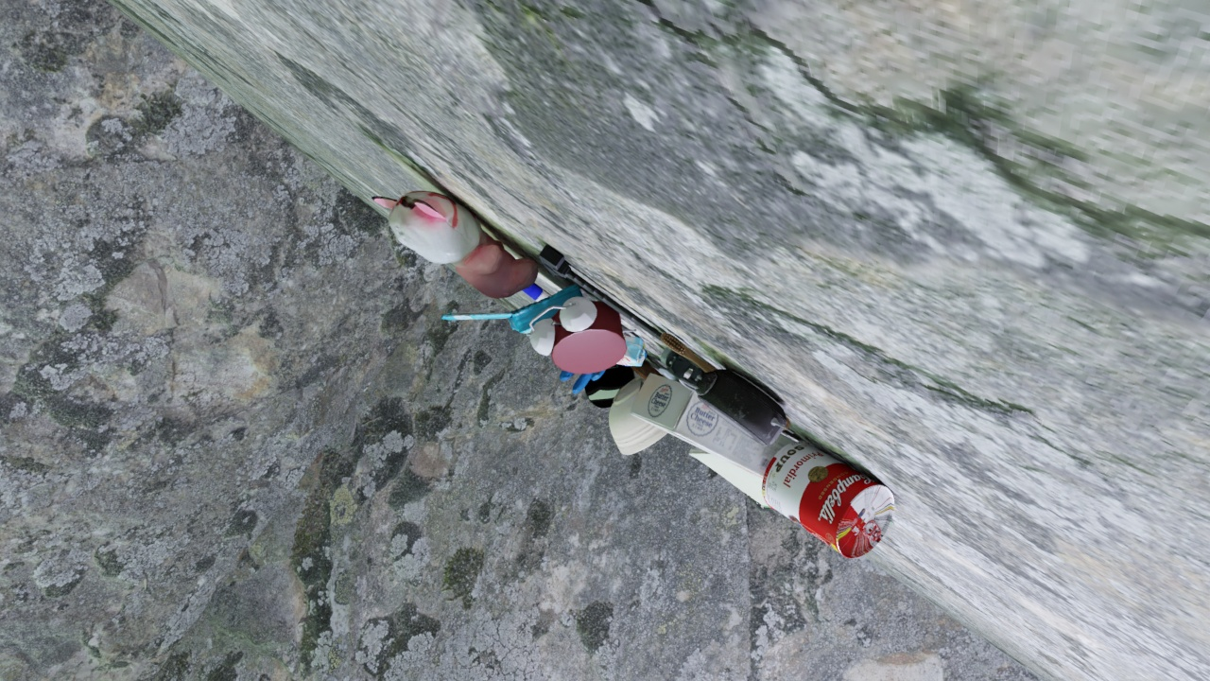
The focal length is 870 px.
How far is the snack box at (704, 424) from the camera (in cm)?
103.1
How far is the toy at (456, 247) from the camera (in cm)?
113.8
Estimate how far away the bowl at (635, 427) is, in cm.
138.2
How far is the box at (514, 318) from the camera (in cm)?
116.8
